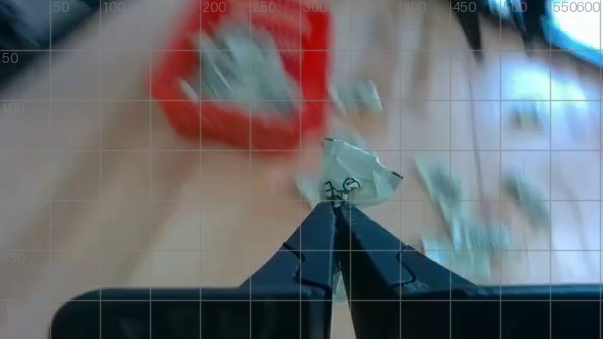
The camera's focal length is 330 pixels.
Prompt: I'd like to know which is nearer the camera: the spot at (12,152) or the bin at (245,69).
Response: The spot at (12,152).

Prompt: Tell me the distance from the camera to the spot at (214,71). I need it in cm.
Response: Roughly 25.4 cm.

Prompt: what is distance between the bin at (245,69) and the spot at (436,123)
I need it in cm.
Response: Roughly 19.9 cm.

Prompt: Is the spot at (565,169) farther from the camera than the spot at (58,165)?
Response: Yes.

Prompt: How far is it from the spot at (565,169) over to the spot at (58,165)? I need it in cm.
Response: Roughly 46.9 cm.

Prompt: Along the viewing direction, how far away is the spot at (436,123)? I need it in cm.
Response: Roughly 34.1 cm.

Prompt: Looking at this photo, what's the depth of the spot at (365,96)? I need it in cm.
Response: Roughly 31.9 cm.

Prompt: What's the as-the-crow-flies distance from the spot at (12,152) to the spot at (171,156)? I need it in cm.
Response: Roughly 9.3 cm.

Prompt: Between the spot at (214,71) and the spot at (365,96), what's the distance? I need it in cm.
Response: Roughly 14.2 cm.

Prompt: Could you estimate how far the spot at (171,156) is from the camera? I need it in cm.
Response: Roughly 24.1 cm.

